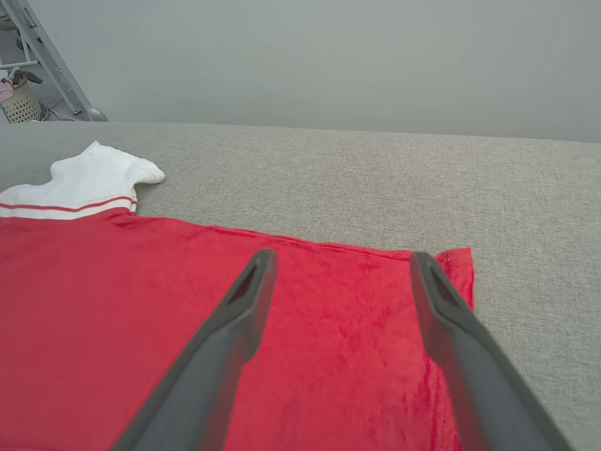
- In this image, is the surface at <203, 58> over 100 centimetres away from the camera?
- No.
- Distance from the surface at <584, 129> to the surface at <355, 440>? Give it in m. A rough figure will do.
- Approx. 0.56 metres.
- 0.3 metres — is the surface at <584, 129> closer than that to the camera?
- No.
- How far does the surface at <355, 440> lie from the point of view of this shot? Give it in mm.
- Approx. 166 millimetres.
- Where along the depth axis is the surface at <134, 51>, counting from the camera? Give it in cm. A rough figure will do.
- Approx. 66 centimetres.
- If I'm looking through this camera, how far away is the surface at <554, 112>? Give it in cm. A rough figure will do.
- Approx. 46 centimetres.
